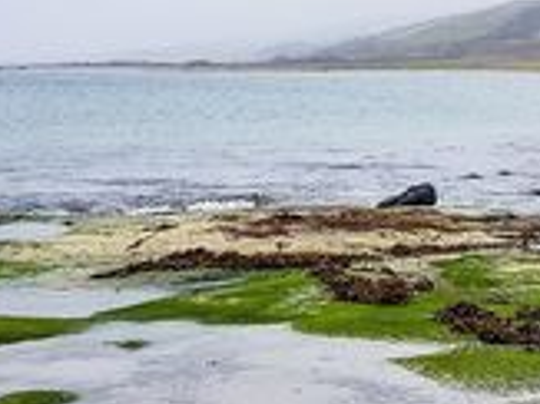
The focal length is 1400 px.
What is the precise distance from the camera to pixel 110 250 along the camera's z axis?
1309 inches

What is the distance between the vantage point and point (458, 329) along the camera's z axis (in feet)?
68.2

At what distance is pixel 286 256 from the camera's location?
98.5 feet

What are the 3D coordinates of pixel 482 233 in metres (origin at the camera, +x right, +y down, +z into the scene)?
(5.15, 0.78, 33.91)

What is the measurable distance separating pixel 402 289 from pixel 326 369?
541 centimetres

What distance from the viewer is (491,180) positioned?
5170 cm

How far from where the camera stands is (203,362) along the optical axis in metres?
20.0

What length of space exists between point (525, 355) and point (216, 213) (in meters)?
22.0

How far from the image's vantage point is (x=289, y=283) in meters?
26.3

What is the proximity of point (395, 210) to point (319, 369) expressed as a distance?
20.0 meters

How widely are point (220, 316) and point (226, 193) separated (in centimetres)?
2581

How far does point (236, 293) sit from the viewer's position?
84.6 feet

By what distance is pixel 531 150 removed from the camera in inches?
2664

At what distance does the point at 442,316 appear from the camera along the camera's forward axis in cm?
2177

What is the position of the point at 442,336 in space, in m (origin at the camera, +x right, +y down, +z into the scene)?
(2.53, 1.98, 20.55)

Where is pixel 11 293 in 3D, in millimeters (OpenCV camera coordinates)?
(-4841, 1725, 28054)

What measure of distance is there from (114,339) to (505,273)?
829cm
